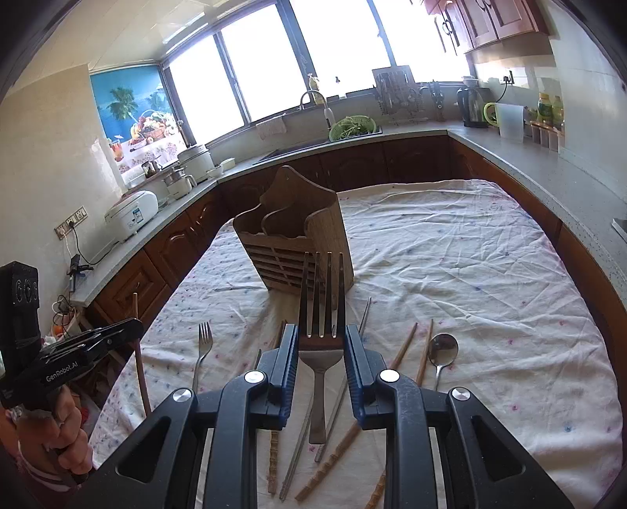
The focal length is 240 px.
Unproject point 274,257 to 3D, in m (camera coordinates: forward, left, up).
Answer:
(0.339, 0.062, 0.015)

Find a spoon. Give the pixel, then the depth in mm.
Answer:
(442,354), 222 mm

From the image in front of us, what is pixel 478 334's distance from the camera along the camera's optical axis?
23.1 centimetres

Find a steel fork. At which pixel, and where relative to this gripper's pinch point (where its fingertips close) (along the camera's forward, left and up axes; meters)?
[320, 358], offset (-0.021, 0.000, -0.006)

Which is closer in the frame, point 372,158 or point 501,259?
point 501,259

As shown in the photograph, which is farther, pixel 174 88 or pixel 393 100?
pixel 174 88

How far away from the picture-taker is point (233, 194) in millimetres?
1504

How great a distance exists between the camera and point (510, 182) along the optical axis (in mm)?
480

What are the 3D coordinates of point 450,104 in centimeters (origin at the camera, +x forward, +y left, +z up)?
(115.0, -87.6, 109.5)

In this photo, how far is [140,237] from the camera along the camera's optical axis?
0.980 m

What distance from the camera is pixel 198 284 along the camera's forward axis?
506mm

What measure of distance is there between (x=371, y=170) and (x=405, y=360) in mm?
1195

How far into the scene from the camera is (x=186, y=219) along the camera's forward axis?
122.0 cm

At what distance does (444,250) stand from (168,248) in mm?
1240

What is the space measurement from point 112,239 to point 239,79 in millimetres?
1707

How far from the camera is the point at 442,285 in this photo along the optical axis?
0.307 m

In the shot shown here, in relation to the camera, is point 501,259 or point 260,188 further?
point 260,188

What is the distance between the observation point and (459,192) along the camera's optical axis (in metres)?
0.482

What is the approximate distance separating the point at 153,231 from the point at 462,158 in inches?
60.06
